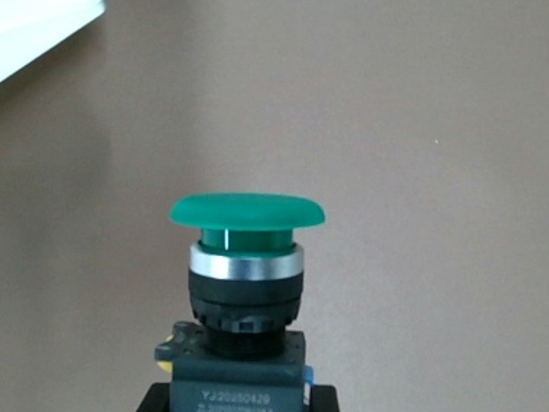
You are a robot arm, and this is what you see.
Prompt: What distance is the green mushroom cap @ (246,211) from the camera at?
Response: 130 mm

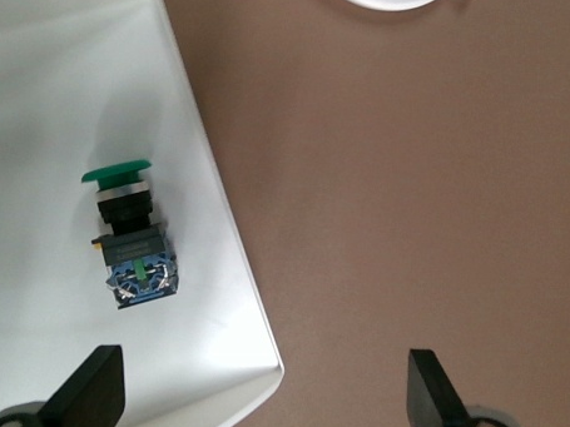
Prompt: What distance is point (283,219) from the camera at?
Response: 386 mm

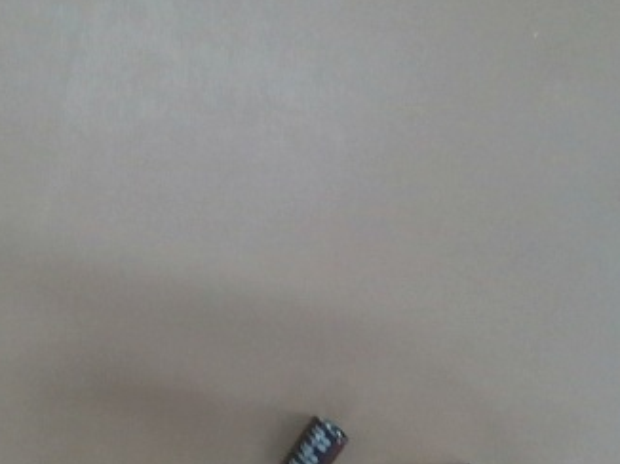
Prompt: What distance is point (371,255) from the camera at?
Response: 584 mm

